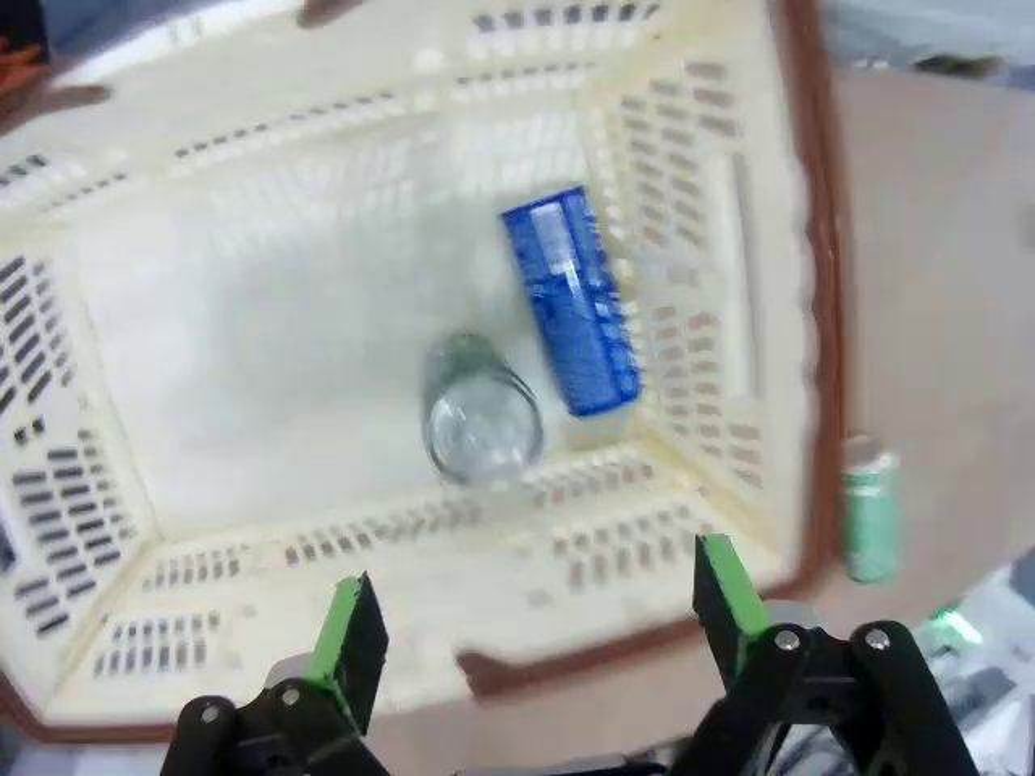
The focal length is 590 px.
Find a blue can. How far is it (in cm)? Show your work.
Location: (568, 303)
Opposite edges: (542, 199), (610, 411)
Span in the image = √((610 − 542)² + (411 − 199)²) = 223 px
Physical span ≈ 12.8 cm
Depth = focal length × physical span ÷ span in the image = 590 × 12.8 ÷ 223 = 33.9 cm
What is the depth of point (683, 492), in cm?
31.9
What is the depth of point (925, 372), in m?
0.488
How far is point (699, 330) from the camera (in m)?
0.277
